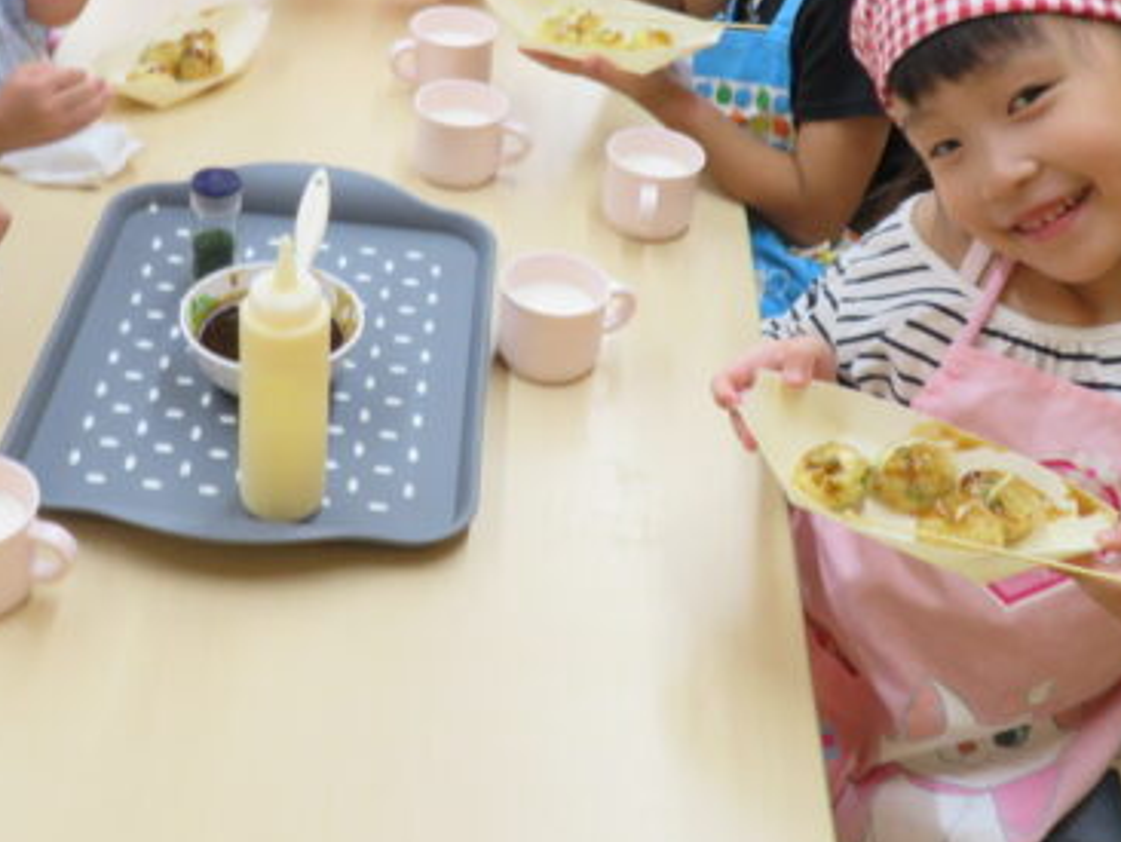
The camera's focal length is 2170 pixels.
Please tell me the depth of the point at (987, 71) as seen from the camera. 1.34 m.
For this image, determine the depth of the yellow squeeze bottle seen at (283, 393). 1.25 m.
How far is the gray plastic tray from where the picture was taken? 1.37 m.
